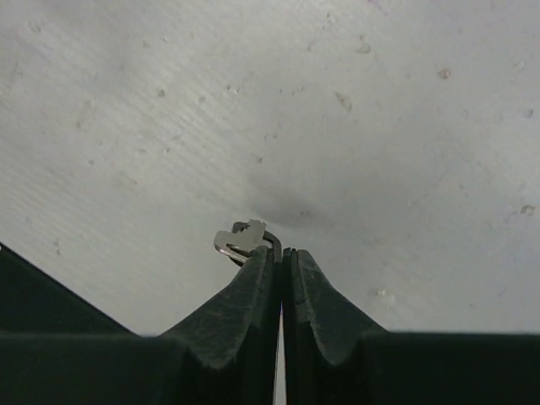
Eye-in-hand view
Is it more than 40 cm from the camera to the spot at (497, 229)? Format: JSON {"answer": false}
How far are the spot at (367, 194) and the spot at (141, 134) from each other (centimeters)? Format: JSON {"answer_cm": 10.7}
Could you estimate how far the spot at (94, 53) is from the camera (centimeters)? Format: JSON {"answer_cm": 19.7}
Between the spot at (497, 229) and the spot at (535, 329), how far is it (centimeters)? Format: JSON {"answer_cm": 6.3}
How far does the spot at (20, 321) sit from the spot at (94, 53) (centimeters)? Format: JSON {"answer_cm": 14.0}
